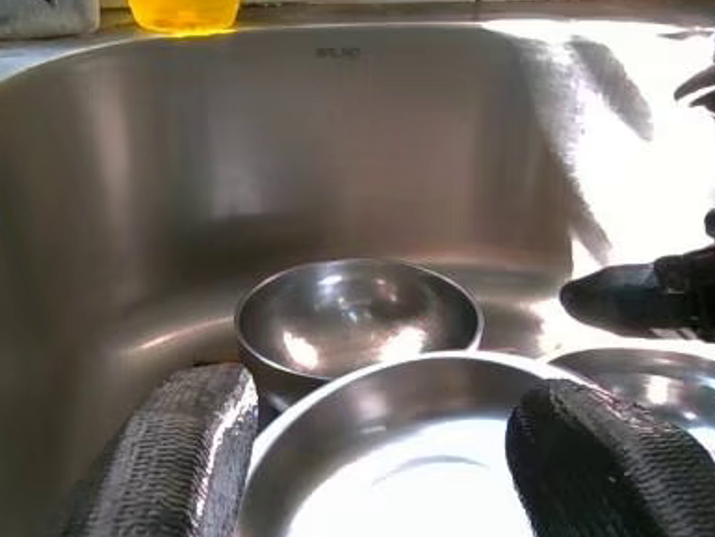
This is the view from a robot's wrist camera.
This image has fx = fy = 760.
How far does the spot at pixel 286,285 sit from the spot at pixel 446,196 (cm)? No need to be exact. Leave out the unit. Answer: 14
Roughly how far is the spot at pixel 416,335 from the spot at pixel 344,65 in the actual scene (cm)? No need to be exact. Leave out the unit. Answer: 18
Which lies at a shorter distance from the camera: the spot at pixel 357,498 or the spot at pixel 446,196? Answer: spot at pixel 357,498
